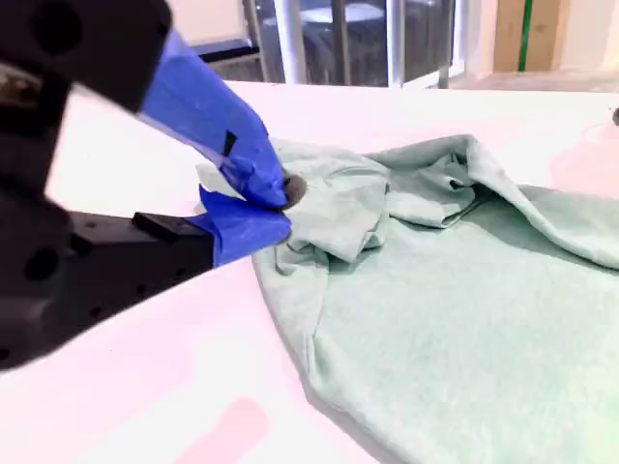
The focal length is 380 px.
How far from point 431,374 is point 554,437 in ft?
0.173

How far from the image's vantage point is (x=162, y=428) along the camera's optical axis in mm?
174

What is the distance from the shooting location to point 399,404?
0.171 meters

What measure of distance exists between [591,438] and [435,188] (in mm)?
220

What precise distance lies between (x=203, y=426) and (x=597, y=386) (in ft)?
0.584

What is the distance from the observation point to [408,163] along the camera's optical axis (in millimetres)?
366

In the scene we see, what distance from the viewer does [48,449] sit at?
171mm

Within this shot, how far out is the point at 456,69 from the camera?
2.865 m

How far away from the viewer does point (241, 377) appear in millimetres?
194

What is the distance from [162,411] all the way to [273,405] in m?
0.054

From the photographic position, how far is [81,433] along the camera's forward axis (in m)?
0.176

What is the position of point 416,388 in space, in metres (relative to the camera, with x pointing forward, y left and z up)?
(0.178, -0.049, -0.071)

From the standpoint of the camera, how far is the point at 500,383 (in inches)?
6.87

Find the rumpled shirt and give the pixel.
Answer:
[435, 290]

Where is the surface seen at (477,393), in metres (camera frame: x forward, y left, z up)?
(0.171, -0.075, -0.071)
